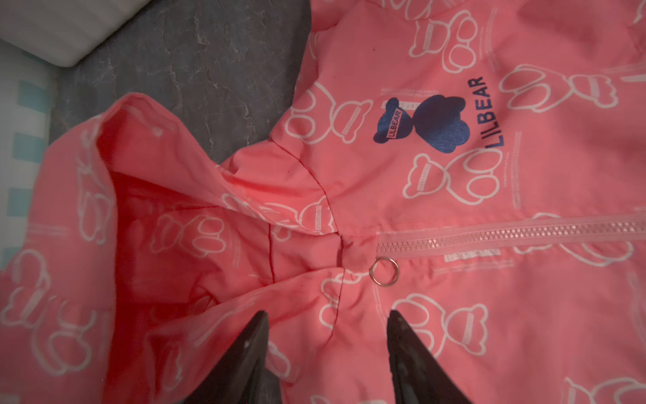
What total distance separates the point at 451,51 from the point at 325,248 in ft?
0.544

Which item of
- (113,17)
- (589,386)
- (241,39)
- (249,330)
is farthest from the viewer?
(113,17)

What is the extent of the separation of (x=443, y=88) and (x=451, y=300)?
5.60 inches

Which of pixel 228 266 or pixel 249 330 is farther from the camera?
pixel 228 266

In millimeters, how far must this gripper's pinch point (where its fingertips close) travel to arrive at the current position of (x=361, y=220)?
80

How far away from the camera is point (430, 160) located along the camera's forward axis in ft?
0.549

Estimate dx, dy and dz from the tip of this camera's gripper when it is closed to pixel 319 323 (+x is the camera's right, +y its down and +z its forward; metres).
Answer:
(-0.004, 0.030, 0.059)

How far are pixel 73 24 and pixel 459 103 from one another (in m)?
0.390

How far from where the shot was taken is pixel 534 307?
14.6 centimetres

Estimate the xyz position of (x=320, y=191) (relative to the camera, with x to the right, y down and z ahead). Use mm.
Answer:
(-3, -5, 174)

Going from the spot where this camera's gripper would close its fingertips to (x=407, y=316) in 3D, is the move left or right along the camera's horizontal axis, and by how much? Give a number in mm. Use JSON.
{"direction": "right", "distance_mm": 57}

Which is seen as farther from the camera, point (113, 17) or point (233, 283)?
point (113, 17)

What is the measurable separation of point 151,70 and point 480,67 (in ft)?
0.992

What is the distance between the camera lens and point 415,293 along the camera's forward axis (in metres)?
0.155

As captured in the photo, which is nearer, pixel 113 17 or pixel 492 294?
pixel 492 294

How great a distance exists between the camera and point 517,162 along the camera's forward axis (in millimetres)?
156

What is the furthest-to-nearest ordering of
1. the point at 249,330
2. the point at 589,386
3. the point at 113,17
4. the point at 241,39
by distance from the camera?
the point at 113,17 → the point at 241,39 → the point at 589,386 → the point at 249,330

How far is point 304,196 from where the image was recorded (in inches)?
6.83

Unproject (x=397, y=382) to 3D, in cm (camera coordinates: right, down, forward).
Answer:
(2.7, 6.4, 8.3)

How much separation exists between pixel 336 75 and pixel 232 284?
16.6cm

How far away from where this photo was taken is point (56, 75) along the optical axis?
0.824ft

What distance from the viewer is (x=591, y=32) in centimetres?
15.7

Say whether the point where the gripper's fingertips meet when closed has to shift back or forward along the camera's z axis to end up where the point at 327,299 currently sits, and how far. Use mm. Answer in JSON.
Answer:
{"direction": "forward", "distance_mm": 62}

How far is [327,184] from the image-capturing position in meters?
0.173

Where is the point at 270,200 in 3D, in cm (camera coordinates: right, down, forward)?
(-4.1, 0.2, 17.2)

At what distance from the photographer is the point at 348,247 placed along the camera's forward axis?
6.25 inches

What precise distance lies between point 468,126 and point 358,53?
0.094 metres
